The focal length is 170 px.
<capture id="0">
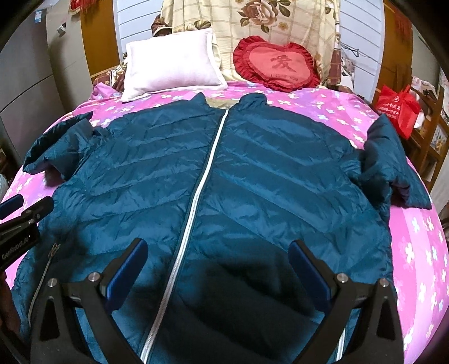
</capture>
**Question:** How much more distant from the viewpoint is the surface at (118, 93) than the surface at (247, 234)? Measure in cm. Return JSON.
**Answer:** {"value_cm": 46.4}

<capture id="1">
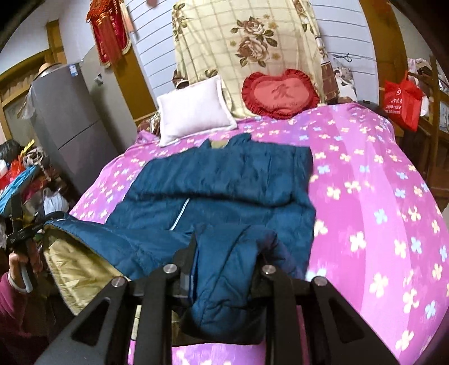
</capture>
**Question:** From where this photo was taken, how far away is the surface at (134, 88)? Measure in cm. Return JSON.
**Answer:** {"value_cm": 121.0}

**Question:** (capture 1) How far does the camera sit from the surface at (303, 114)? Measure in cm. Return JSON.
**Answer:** {"value_cm": 74.5}

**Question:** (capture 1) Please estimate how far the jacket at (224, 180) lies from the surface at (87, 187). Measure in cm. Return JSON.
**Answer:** {"value_cm": 148.2}

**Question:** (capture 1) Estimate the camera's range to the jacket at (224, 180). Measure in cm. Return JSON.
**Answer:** {"value_cm": 35.9}

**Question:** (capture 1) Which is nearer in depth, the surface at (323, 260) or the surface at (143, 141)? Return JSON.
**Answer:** {"value": "surface at (323, 260)"}

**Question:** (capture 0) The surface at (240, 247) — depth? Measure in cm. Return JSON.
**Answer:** {"value_cm": 15.3}

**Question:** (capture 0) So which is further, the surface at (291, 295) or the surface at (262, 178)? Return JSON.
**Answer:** {"value": "surface at (262, 178)"}

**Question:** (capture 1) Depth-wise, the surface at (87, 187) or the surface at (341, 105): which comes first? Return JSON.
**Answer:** {"value": "surface at (341, 105)"}

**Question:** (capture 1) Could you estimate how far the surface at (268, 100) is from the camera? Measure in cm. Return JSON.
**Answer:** {"value_cm": 84.5}

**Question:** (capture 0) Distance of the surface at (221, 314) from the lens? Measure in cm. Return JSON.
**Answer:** {"value_cm": 11.2}

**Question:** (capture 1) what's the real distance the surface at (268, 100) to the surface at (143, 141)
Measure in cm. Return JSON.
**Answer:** {"value_cm": 82.9}

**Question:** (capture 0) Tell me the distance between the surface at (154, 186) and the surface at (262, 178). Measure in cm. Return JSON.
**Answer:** {"value_cm": 14.2}

